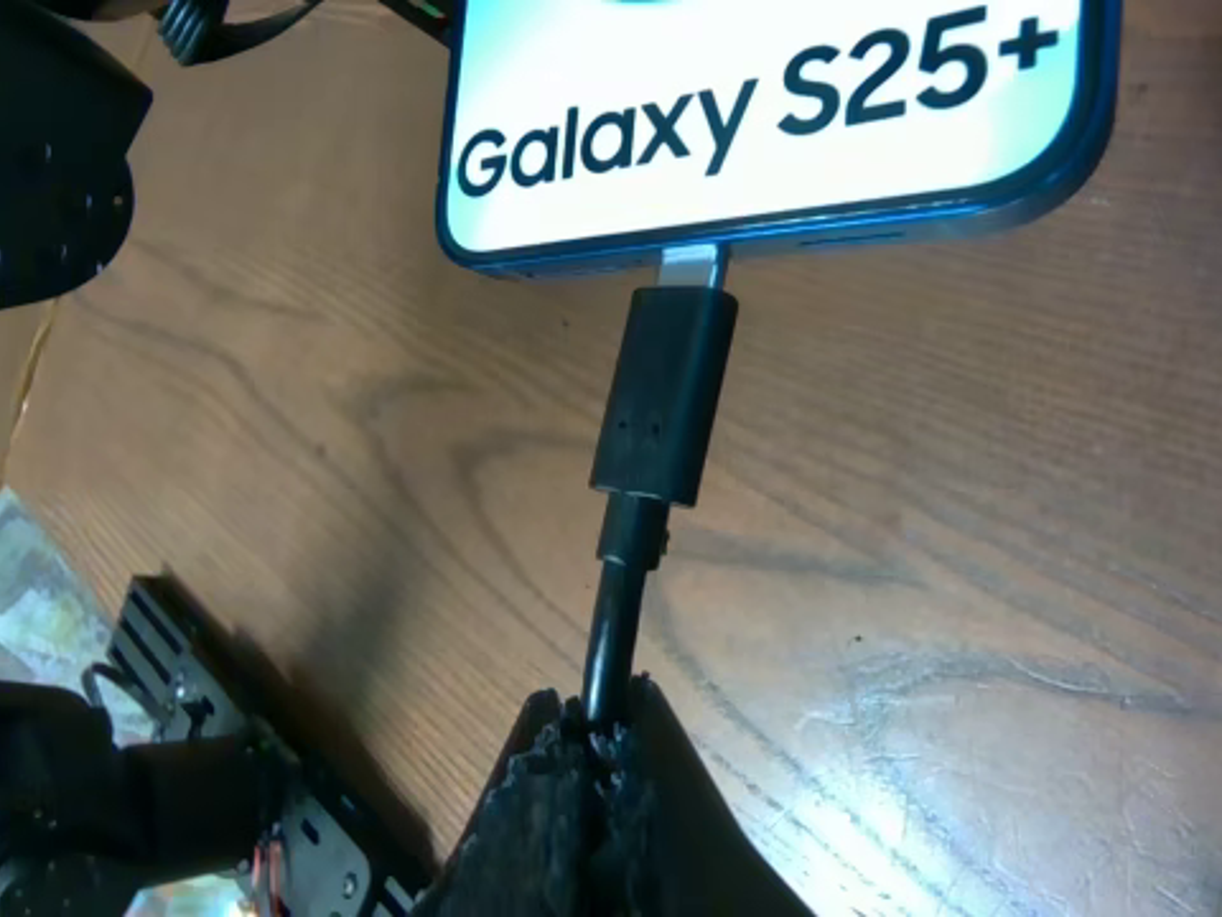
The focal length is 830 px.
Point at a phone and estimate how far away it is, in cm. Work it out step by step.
Location: (752, 126)
Endpoints: (444, 137), (1106, 137)
Span in pixels = 1106 - 444 = 662 px
Real span: about 7.0 cm
Depth = focal length * real span / span in pixels = 830 * 7.0 / 662 = 8.8 cm
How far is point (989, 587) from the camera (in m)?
0.244
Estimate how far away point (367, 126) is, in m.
0.495
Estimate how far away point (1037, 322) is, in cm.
25.1
